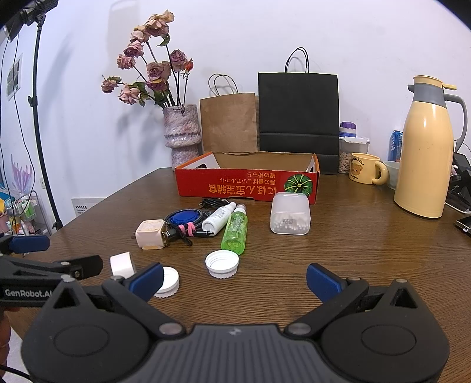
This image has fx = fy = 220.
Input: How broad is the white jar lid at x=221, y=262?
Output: 4.0 cm
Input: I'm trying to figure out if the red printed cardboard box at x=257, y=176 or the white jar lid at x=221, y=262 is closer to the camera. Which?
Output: the white jar lid
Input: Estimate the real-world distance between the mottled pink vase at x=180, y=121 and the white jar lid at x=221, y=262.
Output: 58.1 cm
